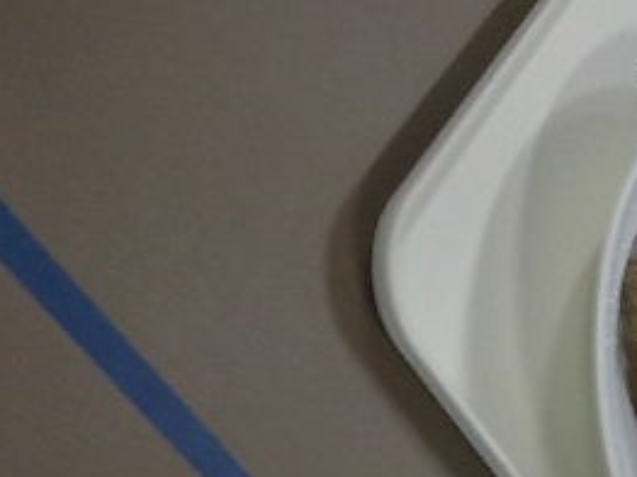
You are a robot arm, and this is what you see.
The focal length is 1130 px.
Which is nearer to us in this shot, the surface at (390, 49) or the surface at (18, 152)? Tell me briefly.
Looks like the surface at (18, 152).
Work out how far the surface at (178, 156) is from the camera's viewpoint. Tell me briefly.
It's 30.2 centimetres away.
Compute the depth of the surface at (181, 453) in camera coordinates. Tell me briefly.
That's 29.8 centimetres.
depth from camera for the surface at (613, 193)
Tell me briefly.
The camera is 43.3 centimetres from the surface at (613, 193).
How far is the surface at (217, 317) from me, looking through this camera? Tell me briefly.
The depth is 30.7 centimetres.
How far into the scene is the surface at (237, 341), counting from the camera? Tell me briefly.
I'd estimate 31.1 centimetres.
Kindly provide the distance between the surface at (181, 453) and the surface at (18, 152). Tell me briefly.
approx 8.6 centimetres
